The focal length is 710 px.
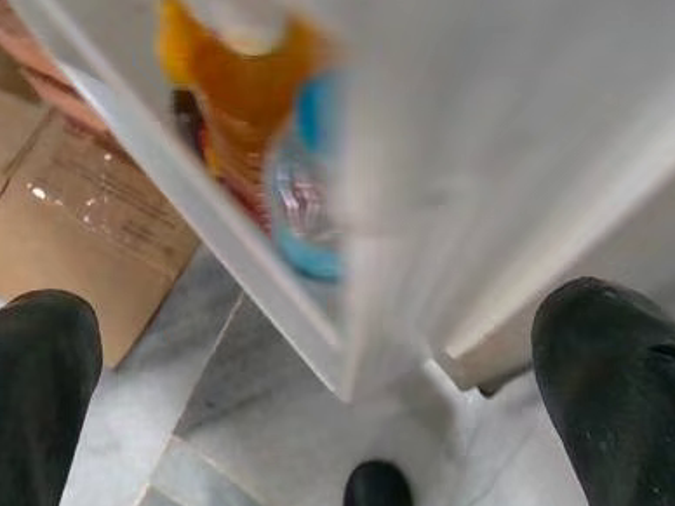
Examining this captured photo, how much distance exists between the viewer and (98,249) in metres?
0.752

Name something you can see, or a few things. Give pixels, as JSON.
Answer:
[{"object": "orange bottle", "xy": [235, 72]}]

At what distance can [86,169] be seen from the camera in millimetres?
782

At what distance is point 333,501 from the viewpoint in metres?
0.669

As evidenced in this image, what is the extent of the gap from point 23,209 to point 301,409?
0.379m

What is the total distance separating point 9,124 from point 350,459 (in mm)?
537

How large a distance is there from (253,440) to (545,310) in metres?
0.621

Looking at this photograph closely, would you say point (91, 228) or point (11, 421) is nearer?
point (11, 421)

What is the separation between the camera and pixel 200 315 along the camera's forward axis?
2.394ft

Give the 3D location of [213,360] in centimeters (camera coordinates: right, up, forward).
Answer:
(-12.7, -10.9, 71.4)

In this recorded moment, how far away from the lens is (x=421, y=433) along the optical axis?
0.687 meters

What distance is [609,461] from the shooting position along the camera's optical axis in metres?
0.083

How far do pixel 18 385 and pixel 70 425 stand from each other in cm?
1.9

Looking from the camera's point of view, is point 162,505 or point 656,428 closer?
point 656,428

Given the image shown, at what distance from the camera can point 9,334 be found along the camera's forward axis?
7.5cm

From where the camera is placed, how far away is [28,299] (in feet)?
0.297

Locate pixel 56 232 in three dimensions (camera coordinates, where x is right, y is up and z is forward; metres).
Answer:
(-0.307, 0.023, 0.760)

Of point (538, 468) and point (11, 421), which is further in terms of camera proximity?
point (538, 468)
